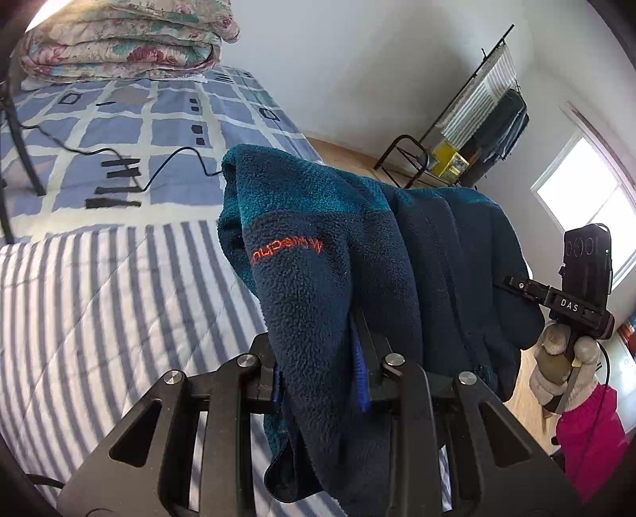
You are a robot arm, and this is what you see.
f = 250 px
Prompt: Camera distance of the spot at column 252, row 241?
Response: ~9.5 centimetres

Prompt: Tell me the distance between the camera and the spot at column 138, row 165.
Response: ~28.4 centimetres

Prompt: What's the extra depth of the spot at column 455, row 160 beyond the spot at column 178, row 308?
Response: ~159.6 centimetres

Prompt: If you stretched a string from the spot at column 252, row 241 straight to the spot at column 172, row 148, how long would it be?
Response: ~38.5 centimetres

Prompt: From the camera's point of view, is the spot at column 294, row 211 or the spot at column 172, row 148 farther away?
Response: the spot at column 172, row 148

